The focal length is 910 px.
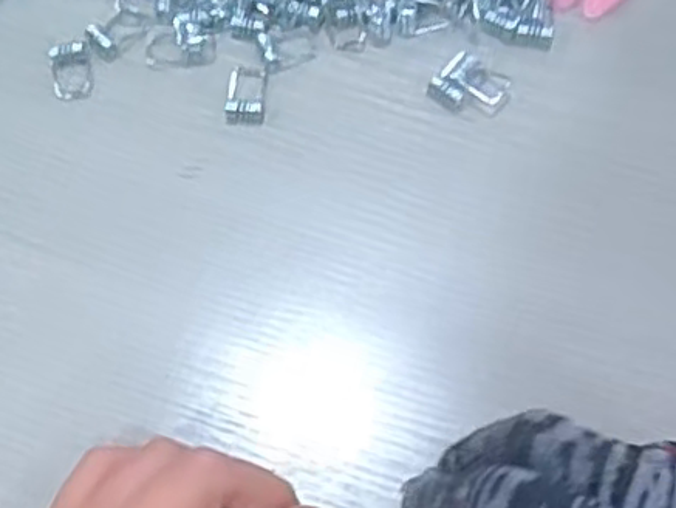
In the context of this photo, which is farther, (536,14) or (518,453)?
(536,14)

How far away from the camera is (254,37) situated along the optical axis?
1.167ft

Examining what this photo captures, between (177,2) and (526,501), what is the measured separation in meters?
0.242

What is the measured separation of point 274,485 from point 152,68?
17.3 cm

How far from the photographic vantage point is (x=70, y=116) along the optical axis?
34.8 centimetres

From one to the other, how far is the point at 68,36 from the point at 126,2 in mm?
27

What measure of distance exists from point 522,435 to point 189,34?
0.209m

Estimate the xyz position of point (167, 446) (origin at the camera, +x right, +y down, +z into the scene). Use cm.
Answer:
(-4.9, 5.6, 26.3)

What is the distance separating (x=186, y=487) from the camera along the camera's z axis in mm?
249

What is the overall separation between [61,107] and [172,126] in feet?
0.146

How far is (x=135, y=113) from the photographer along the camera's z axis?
349mm

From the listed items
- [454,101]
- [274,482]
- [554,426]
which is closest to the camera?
[554,426]

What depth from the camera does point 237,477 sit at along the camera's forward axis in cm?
25.9

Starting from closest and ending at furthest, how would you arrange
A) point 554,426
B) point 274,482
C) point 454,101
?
point 554,426 < point 274,482 < point 454,101

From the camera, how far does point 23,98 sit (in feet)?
1.148

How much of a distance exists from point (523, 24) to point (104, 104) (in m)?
0.164

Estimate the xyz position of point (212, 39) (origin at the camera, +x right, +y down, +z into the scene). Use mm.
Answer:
(-49, -84, 357)

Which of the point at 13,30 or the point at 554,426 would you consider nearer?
the point at 554,426

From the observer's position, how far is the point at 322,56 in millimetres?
355

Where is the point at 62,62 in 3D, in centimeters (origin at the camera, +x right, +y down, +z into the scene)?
(-10.7, -7.4, 35.3)

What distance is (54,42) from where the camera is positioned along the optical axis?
0.357 m

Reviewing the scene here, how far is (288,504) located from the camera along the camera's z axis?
26.9 centimetres
